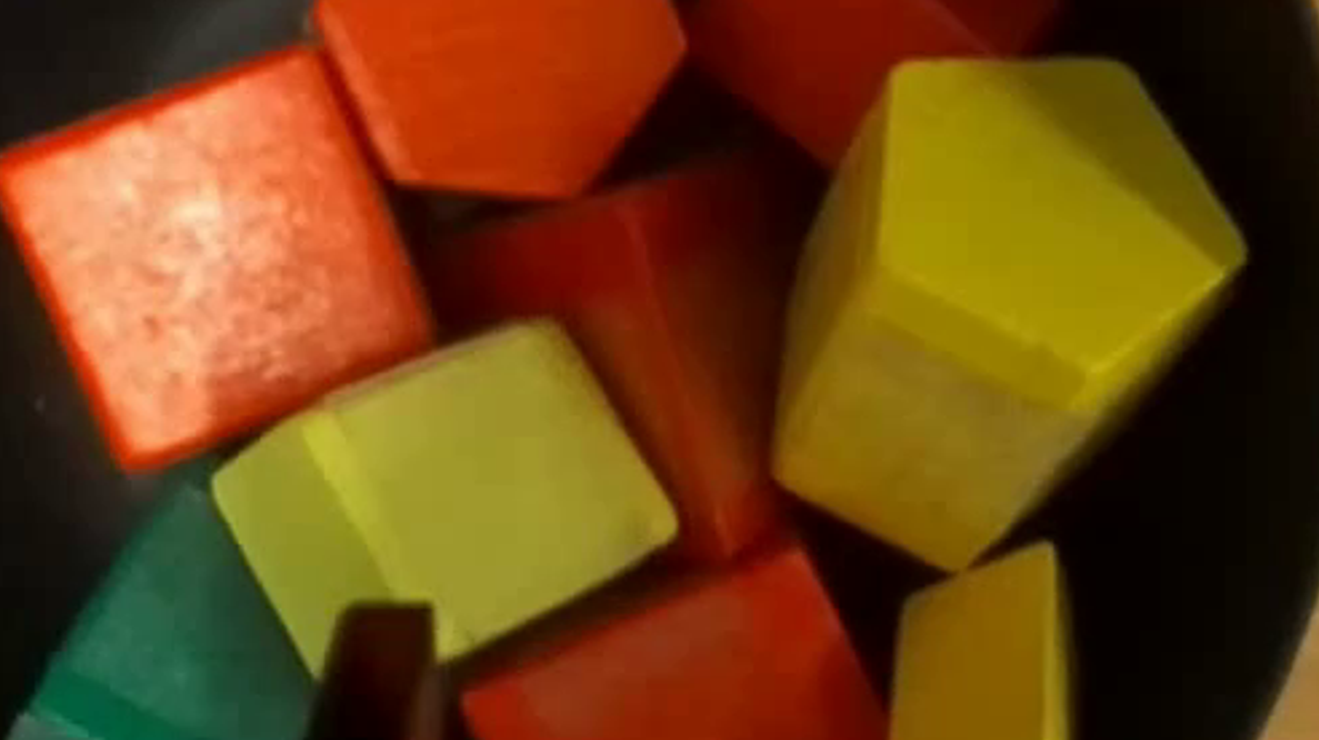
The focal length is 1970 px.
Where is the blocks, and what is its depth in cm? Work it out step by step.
Location: (454, 489)
Edges: (266, 596), (615, 413)
Apparent size = sqrt((615 - 266)^2 + (596 - 413)^2) = 394 px
Physical size: about 4.1 cm
Distance from the camera = focal length * physical size / apparent size = 1970 * 4.1 / 394 = 20.5 cm
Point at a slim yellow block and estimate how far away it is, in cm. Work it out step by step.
Location: (979, 722)
Edges: (888, 725), (1073, 725)
Apparent size = 1073 - 888 = 185 px
Physical size: about 2.0 cm
Distance from the camera = focal length * physical size / apparent size = 1970 * 2.0 / 185 = 21.3 cm
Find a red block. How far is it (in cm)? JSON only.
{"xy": [674, 714], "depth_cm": 21.3}
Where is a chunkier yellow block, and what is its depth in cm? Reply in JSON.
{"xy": [1012, 272], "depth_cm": 18.5}
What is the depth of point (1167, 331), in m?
0.19
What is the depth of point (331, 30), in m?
0.20
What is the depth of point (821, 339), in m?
0.20
